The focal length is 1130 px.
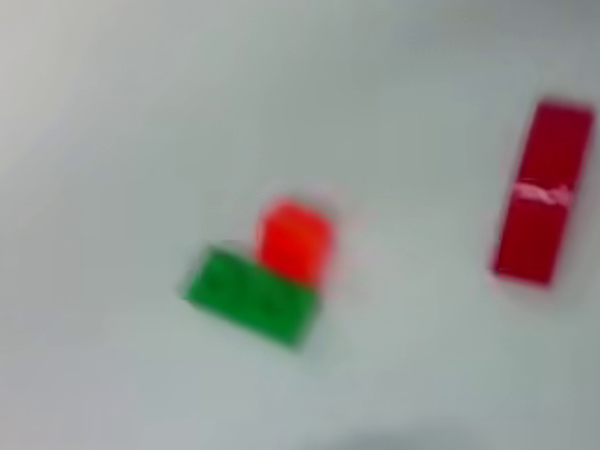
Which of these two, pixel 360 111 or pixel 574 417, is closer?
pixel 574 417

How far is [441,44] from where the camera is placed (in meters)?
0.313

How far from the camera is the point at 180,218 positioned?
309 mm

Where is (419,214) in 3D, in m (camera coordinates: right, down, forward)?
(0.031, -0.003, 0.295)

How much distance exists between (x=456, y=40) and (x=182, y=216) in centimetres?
8.9

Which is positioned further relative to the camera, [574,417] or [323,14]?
[323,14]

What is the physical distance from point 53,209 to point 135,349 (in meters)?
0.049

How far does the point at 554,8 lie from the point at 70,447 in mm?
173

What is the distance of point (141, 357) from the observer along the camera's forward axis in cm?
29.6

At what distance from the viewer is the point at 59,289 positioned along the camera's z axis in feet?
1.012

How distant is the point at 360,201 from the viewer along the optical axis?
300 mm

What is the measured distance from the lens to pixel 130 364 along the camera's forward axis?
0.971ft

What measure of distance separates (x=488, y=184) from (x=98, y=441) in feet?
0.391

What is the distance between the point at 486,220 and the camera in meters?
0.291

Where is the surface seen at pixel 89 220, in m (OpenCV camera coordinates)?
(-0.057, -0.001, 0.315)

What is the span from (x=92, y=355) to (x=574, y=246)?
0.417 feet

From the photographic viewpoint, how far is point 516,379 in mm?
273

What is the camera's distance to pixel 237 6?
1.088 feet

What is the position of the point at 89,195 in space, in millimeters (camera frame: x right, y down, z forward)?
(-57, -8, 318)

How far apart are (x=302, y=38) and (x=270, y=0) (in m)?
0.016
